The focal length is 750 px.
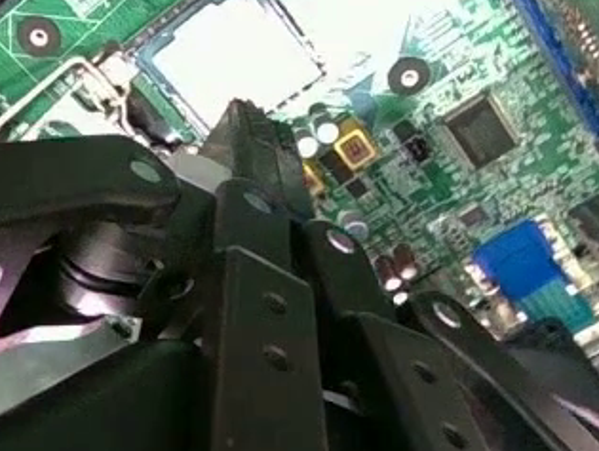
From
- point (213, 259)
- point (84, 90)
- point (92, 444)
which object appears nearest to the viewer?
point (92, 444)

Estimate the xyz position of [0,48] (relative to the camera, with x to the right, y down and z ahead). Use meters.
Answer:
(-0.083, -0.049, 0.199)

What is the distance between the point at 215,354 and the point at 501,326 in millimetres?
198

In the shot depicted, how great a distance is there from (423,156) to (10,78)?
12.2cm

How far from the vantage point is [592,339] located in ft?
0.805

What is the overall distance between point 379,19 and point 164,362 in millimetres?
152

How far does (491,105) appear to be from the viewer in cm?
23.1

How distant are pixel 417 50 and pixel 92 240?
0.138 metres

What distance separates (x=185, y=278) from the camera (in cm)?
10.6

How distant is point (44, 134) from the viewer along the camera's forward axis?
21.4cm

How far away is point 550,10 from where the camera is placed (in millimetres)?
196

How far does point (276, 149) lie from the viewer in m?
0.156

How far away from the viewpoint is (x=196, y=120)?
215 millimetres

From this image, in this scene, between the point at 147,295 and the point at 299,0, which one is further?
the point at 299,0

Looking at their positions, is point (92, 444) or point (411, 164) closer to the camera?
point (92, 444)

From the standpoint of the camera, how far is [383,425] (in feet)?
0.296

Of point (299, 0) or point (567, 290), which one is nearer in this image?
point (299, 0)

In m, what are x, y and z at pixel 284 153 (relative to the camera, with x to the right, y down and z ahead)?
(-0.003, -0.015, 0.155)

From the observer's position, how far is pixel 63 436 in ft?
0.223

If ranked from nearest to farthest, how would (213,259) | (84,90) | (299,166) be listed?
1. (213,259)
2. (299,166)
3. (84,90)

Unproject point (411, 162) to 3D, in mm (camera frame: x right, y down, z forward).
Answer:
(34, -20, 238)

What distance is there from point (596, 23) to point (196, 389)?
129 mm
